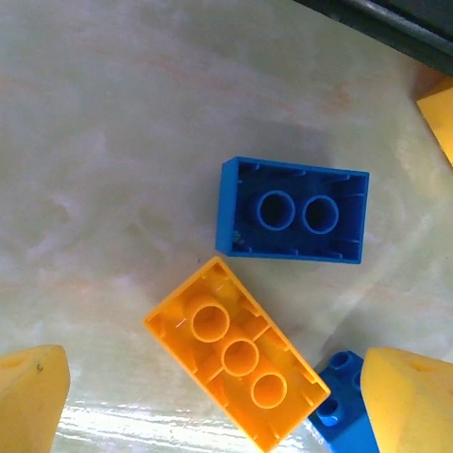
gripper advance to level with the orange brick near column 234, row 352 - 2.1 cm
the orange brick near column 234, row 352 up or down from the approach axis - down
